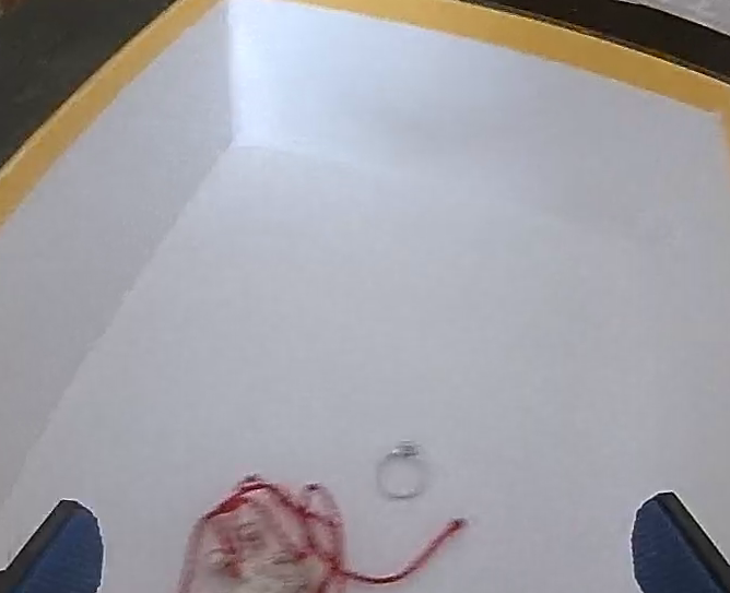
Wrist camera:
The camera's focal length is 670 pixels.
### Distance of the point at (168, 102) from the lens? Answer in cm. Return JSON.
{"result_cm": 27.1}

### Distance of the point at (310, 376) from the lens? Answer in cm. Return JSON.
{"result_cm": 27.0}

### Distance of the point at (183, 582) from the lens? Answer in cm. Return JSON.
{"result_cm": 21.0}

